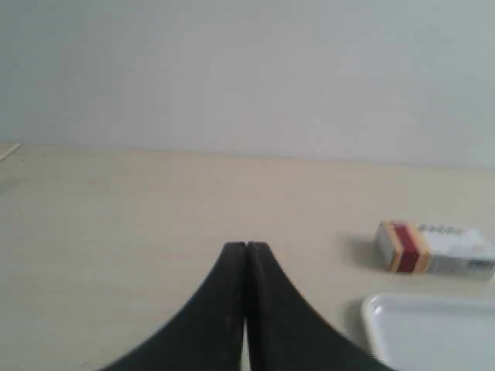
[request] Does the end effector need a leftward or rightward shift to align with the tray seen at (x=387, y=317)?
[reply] right
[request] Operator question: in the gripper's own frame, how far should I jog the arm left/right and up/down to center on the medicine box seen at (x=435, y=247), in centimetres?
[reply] right 21.6, then down 16.9
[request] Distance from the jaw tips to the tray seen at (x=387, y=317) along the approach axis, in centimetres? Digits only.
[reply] 20.7
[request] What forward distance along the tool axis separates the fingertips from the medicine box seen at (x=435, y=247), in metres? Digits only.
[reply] 0.282
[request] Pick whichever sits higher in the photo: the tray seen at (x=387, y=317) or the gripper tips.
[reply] the gripper tips
